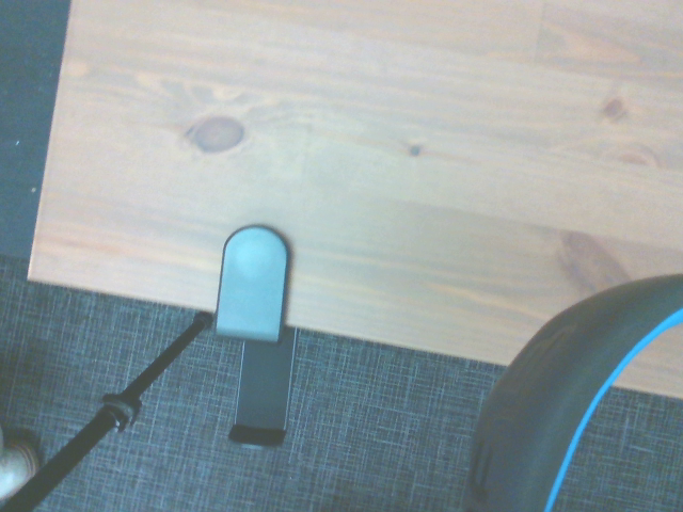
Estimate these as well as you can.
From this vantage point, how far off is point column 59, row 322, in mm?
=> 1119 mm
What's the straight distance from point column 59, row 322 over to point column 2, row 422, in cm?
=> 20.1 cm
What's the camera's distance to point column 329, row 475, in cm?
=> 107.8 cm
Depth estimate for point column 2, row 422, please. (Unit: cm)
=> 112.5 cm
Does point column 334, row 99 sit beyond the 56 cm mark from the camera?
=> No
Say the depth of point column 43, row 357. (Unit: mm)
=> 1119 mm
